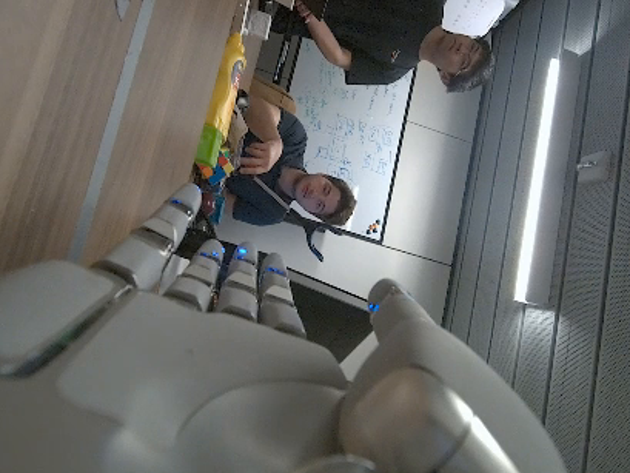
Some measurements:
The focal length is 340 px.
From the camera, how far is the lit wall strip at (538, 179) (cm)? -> 176.6 cm
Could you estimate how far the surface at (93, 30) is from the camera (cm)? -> 18.4 cm
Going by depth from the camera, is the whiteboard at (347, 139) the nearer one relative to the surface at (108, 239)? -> No
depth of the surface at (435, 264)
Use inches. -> 97.6 in
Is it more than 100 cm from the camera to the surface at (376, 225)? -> Yes
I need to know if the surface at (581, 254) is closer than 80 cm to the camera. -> No
